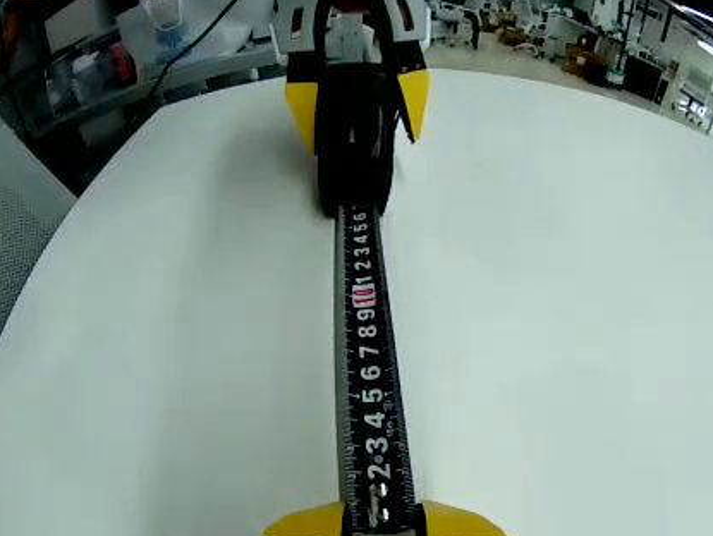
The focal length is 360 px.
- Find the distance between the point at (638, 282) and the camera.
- It's roughly 18.2 cm from the lens.
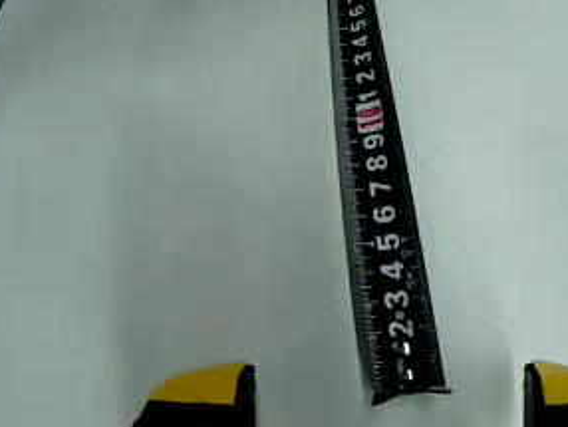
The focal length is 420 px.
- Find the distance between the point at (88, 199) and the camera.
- It's roughly 18.8 cm from the lens.
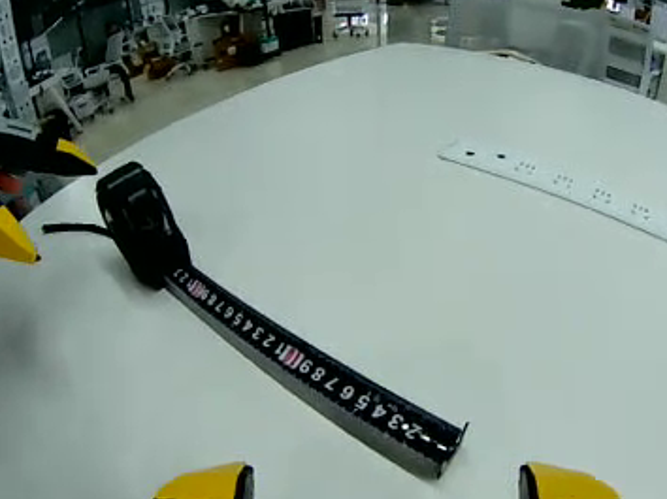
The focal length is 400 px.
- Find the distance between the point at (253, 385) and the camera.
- It's roughly 21.6 cm from the lens.
